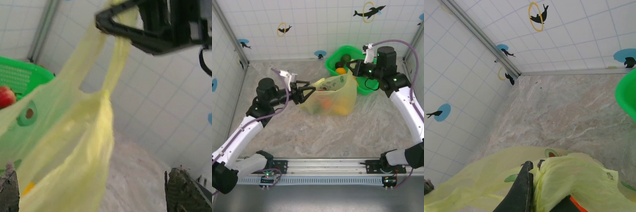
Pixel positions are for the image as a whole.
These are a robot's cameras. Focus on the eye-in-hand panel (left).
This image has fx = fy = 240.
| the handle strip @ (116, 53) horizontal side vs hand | Right. |
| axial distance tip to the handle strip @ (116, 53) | 18 centimeters. |
